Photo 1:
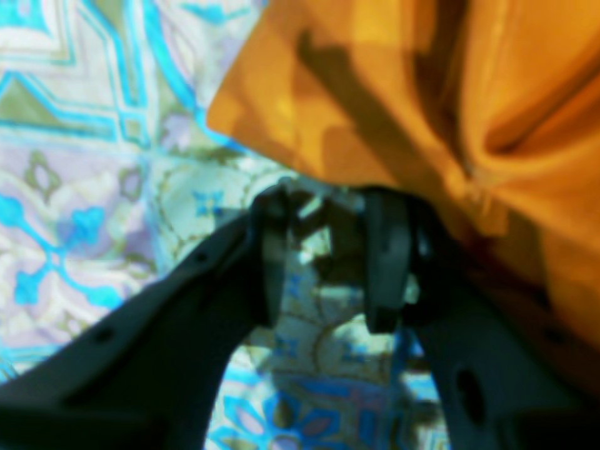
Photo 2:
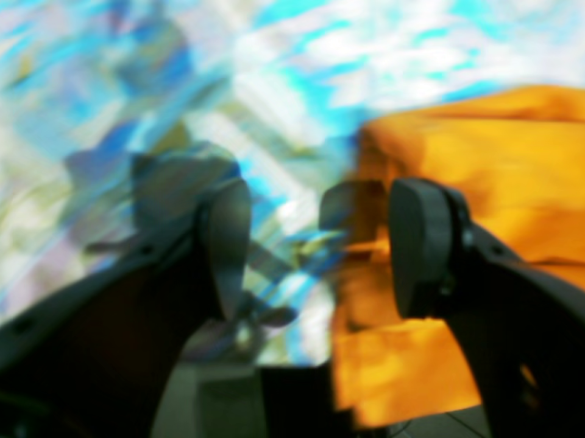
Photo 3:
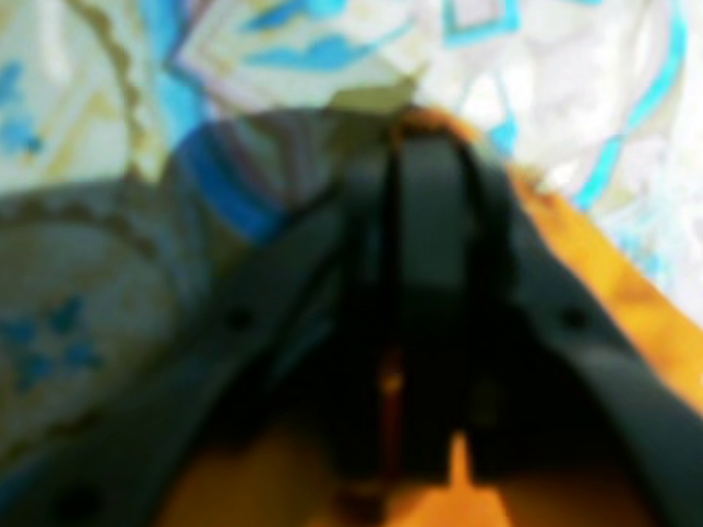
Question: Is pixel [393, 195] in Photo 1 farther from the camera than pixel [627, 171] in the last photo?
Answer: no

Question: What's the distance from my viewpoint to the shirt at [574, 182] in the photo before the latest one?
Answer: 12.8 cm

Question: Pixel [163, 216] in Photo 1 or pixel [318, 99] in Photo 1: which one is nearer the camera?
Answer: pixel [318, 99] in Photo 1

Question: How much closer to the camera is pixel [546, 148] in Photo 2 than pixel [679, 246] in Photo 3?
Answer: 2.9 cm

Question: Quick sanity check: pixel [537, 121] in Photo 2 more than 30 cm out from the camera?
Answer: no

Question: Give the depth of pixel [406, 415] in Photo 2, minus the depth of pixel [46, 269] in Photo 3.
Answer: 7.1 cm

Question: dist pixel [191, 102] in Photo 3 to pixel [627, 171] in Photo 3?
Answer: 7.7 cm

